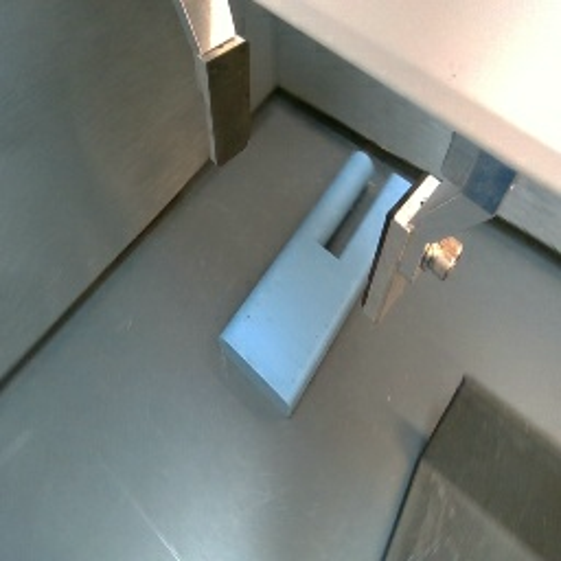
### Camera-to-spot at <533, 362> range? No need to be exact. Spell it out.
Eight inches.

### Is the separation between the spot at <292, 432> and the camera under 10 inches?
Yes.

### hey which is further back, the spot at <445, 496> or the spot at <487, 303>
The spot at <487, 303>.

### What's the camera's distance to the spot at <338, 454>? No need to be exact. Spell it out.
Seven inches.

